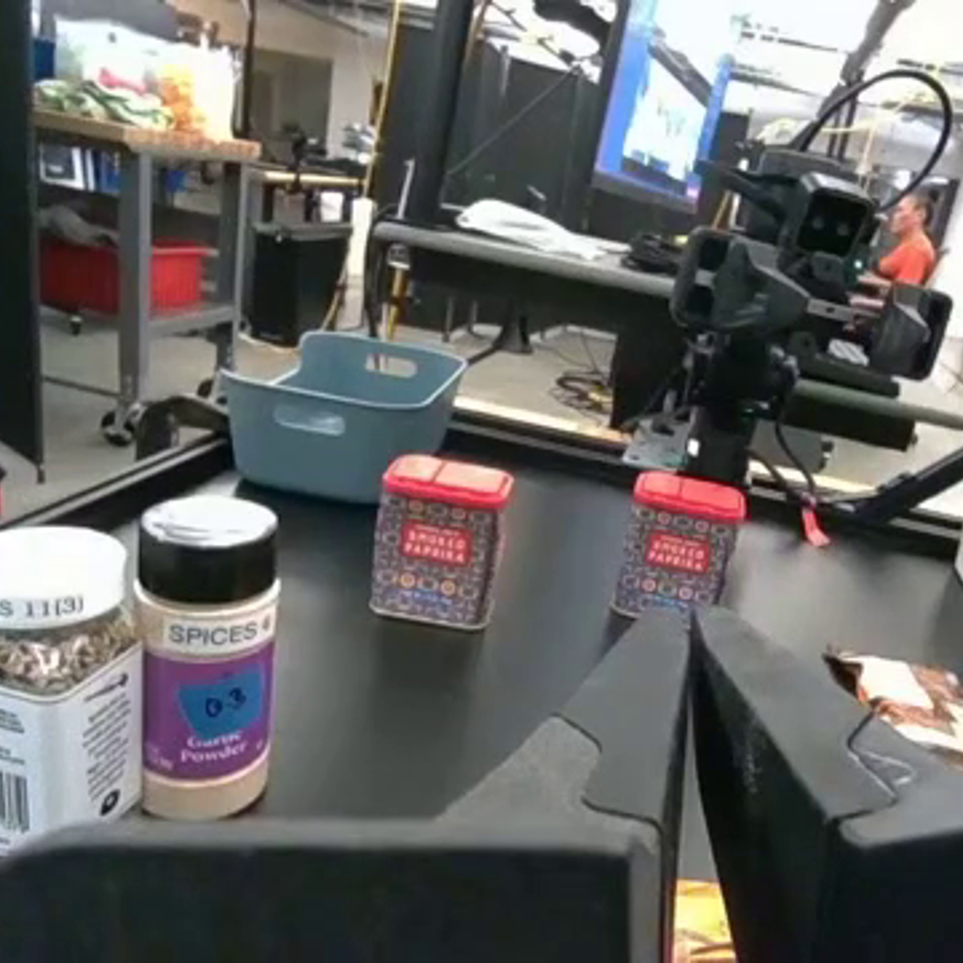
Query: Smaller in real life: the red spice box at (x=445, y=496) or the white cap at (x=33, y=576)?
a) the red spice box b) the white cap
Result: b
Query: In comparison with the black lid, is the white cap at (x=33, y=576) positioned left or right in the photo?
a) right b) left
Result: b
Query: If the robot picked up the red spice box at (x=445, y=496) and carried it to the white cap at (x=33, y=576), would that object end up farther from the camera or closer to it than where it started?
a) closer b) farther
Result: a
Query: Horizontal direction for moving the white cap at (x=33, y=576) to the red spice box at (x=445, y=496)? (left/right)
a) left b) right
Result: b
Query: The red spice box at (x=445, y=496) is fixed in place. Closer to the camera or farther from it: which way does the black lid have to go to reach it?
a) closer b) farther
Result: b
